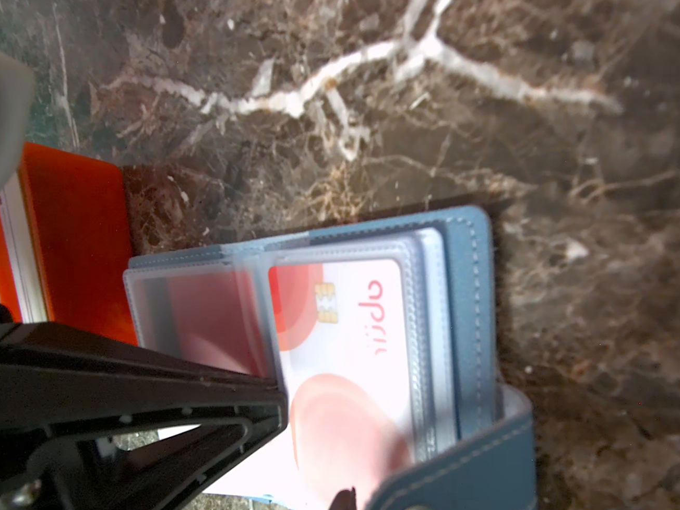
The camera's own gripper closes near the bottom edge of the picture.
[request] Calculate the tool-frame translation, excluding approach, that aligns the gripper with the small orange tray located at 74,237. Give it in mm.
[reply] Go 148mm to the left and 40mm up.
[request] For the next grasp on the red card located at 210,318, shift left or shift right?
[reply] Left, judging by the image.
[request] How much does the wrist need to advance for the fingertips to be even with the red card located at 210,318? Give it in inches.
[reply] Around 2.5in forward.
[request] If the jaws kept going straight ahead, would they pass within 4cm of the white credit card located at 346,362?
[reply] Yes.
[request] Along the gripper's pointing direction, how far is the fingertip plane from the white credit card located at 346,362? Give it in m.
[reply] 0.025m or so.
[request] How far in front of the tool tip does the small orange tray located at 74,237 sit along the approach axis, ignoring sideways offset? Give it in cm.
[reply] 10.5cm or so.
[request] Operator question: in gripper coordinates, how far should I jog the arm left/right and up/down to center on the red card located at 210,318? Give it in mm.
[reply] Move 69mm to the left and 21mm up.
